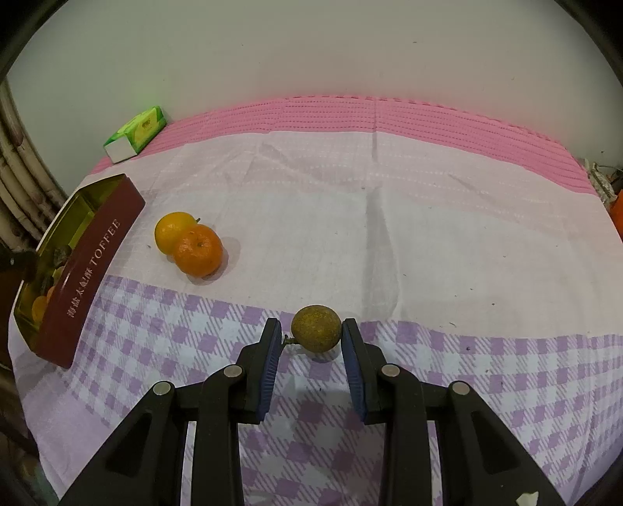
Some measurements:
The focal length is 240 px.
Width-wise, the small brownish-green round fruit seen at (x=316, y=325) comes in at 2.4 centimeters.
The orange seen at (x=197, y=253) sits 15.2 centimeters from the camera.
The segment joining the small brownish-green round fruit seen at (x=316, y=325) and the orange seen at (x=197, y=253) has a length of 9.7 centimeters.
